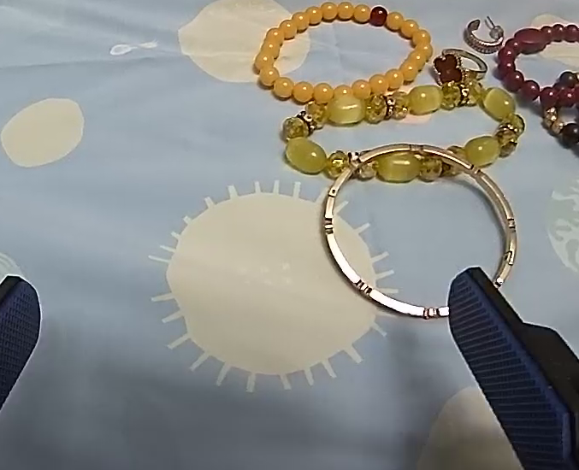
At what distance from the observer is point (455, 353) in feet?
0.470

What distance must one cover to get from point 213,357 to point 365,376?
0.041 m

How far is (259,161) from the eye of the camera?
17.3cm

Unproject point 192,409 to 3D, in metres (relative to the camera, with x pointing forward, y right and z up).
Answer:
(0.135, -0.025, -0.048)

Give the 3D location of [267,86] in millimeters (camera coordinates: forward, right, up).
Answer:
(188, -8, 54)

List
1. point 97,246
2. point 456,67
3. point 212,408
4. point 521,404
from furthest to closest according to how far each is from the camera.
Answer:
point 456,67 → point 97,246 → point 212,408 → point 521,404

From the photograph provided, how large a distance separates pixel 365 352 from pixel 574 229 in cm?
8.4

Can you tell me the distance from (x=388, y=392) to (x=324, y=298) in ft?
0.108

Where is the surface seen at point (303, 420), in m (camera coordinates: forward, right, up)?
(0.134, 0.004, -0.050)

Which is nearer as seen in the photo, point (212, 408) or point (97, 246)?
point (212, 408)

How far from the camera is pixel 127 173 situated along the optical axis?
0.170 m

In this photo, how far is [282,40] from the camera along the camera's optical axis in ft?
0.650

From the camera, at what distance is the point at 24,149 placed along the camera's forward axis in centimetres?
17.4

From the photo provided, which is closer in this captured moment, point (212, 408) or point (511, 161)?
point (212, 408)

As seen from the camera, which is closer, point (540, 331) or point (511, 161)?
point (540, 331)

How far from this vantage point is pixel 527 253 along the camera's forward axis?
158 mm

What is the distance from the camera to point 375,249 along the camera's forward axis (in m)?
0.159

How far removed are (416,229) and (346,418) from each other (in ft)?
0.204

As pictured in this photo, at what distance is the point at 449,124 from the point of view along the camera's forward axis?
0.182 m

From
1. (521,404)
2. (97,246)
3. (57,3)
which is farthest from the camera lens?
(57,3)

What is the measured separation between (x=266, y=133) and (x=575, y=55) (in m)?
0.144

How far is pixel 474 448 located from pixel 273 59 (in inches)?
6.01

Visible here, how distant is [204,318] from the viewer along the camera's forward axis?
0.147 m
